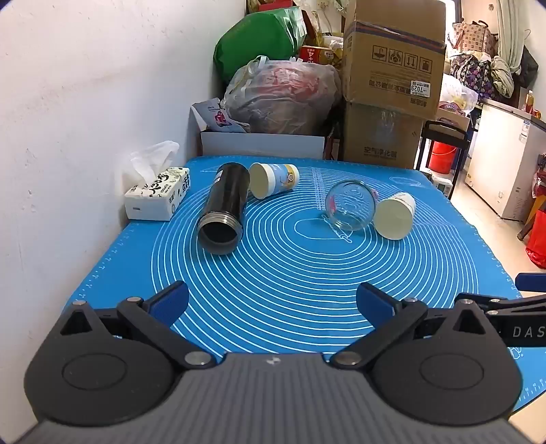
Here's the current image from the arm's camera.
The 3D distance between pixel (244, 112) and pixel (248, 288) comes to 57.6 cm.
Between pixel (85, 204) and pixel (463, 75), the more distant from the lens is pixel (463, 75).
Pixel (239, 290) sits 29.7 cm from the camera.
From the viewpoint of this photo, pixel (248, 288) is 30.2 cm away.
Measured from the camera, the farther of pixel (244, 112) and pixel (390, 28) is pixel (244, 112).
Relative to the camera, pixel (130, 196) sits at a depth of 38.9 cm.
